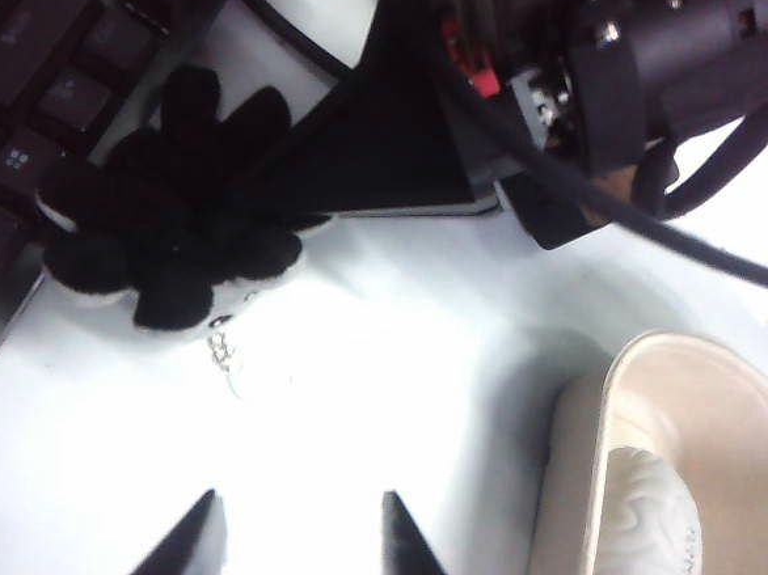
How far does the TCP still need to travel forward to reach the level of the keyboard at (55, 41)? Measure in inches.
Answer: About 4.5 inches
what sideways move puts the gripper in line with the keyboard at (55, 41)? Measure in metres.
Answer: 0.079 metres to the left
